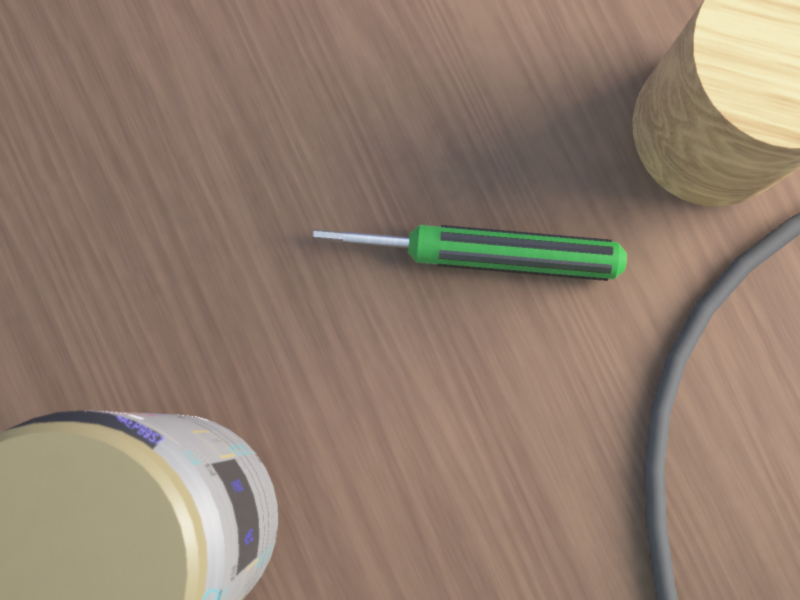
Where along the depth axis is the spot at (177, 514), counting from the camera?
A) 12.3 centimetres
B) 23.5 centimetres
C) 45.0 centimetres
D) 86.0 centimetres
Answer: B
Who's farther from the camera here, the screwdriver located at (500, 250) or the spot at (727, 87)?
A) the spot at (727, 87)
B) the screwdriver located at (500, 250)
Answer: B
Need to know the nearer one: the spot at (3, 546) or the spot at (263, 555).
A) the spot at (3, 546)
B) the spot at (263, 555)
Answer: A
